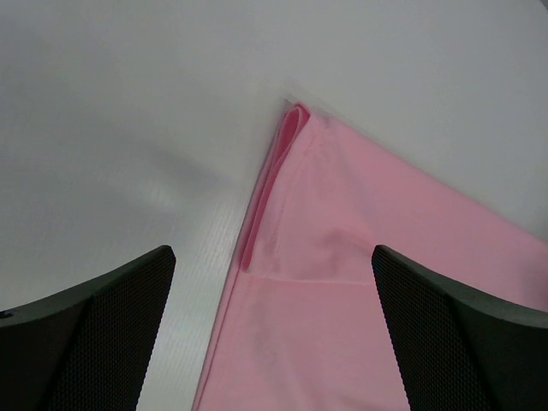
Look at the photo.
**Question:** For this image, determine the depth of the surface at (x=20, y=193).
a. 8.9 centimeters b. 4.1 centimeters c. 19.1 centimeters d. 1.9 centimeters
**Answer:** c

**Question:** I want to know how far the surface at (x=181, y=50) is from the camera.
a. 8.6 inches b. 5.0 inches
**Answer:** a

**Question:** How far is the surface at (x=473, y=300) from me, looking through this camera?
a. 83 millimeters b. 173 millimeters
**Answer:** a

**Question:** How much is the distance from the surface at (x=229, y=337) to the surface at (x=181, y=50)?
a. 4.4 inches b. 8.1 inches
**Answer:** b

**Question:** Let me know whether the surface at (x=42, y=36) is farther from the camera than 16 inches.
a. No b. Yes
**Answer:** a

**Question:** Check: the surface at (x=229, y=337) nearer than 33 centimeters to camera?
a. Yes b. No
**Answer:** a

